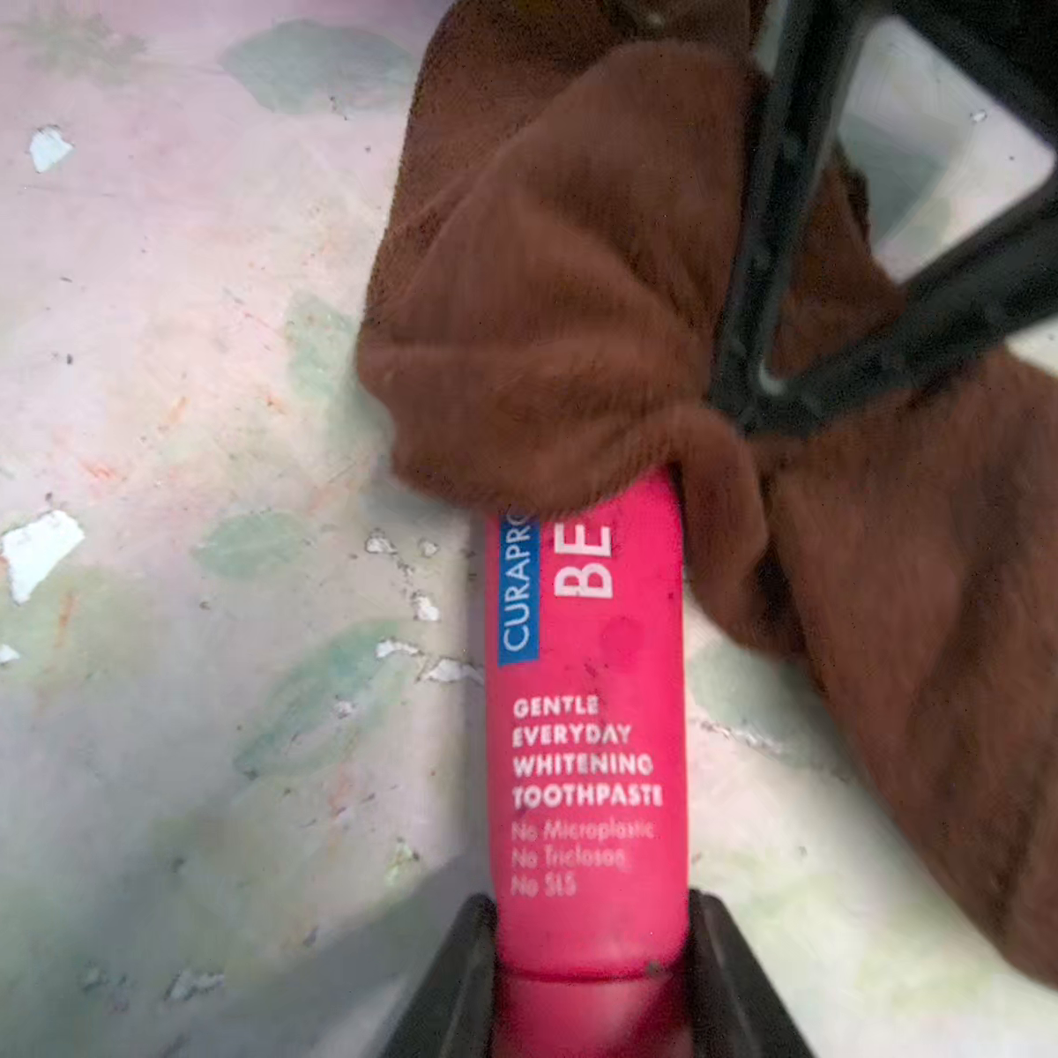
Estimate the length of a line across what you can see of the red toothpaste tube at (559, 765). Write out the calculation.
Actual size ~ 2.9 cm
Endpoints: (488, 767), (684, 763)
Apparent size = sqrt((684 - 488)**2 + (767 - 763)**2) = 196 px
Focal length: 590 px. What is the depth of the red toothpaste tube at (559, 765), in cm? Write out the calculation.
Distance = focal length * actual size / apparent size = 590 * 2.9 / 196 = 8.7 cm
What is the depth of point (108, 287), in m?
0.126
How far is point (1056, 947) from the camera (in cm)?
9.3
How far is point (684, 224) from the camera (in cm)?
9.1
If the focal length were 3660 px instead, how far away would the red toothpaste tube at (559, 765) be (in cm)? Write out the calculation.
Distance = focal length * actual size / apparent size = 3660 * 2.9 / 196 = 54.2 cm
